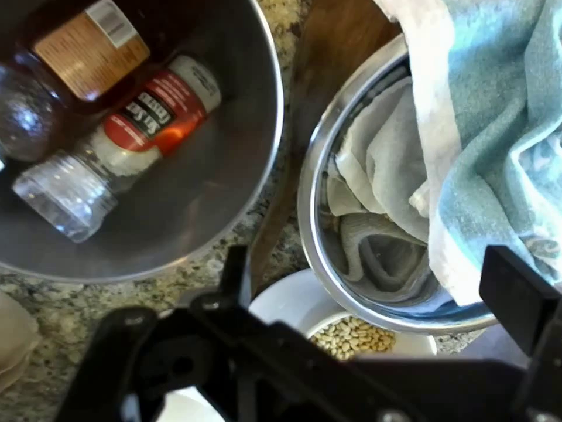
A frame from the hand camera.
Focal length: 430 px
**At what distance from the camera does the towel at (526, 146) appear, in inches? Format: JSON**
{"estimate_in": 10.8}

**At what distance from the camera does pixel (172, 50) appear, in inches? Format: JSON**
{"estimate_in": 10.8}

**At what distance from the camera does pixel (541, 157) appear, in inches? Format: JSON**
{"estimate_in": 11.3}

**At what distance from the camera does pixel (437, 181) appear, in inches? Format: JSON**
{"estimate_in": 12.0}

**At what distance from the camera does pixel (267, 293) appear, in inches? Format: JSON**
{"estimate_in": 15.4}

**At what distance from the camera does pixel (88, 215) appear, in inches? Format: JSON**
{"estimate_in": 9.7}

